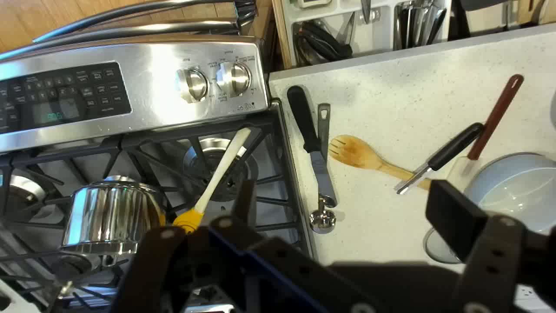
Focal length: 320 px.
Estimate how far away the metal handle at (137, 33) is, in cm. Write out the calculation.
True size: about 36.6 cm
Opposite edges: (14, 49), (234, 21)
Size in the image = sqrt((234 - 14)^2 + (49 - 21)^2) = 222 px
Distance = focal length * true size / size in the image = 320 * 36.6 / 222 = 52.8 cm
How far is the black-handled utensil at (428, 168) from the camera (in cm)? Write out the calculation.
True size: about 19.6 cm
Opposite edges: (398, 194), (482, 124)
Size in the image = sqrt((482 - 398)^2 + (194 - 124)^2) = 109 px
Distance = focal length * true size / size in the image = 320 * 19.6 / 109 = 57.5 cm
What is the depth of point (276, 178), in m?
0.596
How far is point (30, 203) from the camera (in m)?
0.660
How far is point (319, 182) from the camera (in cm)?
63.9
